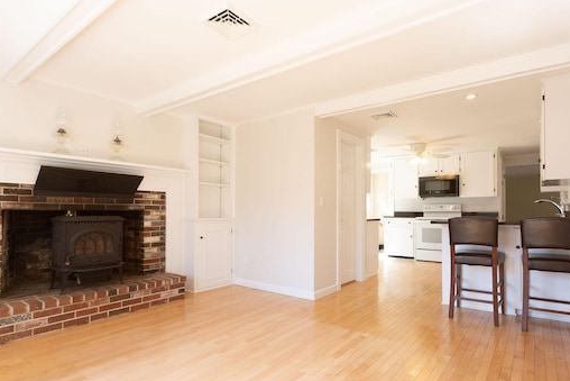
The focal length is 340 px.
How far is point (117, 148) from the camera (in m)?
3.81
